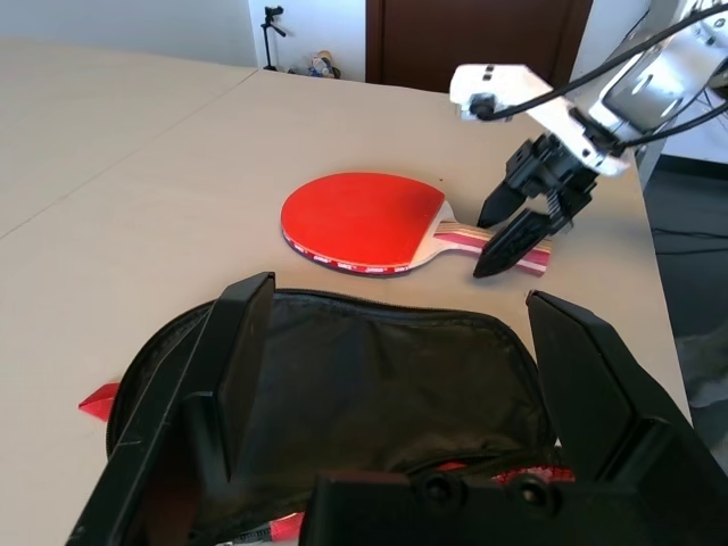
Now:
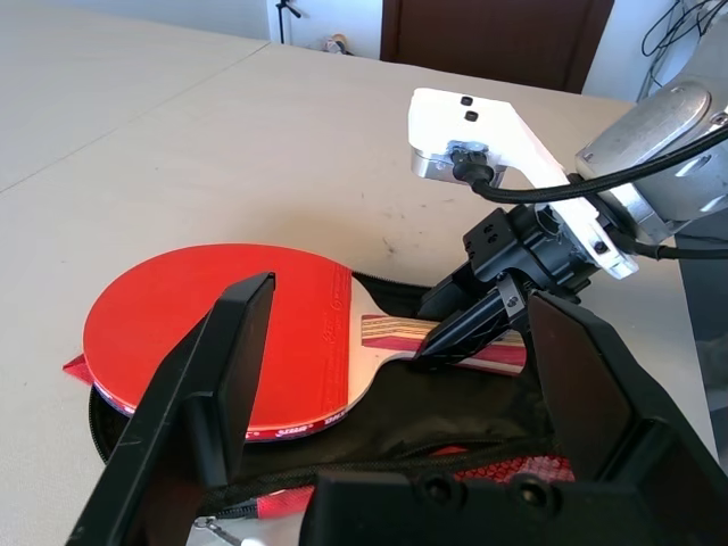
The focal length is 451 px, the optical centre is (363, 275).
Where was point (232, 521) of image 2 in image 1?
[248, 544]
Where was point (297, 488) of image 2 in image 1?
hidden
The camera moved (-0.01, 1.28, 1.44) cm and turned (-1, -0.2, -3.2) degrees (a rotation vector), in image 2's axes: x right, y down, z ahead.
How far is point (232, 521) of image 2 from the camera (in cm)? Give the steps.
In image 1: (248, 544)
Lens distortion: small
With the camera's turn undone = (248, 544) rotated by (1, 0.2, 3.2) degrees = (236, 527)
Disparity in y = 527 − 521 = 6 px, too small to triangulate
Depth by eye ≈ 22.3 cm
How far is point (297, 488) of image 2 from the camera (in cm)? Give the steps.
In image 1: hidden, so can't triangulate
Depth by eye ≈ 22.0 cm
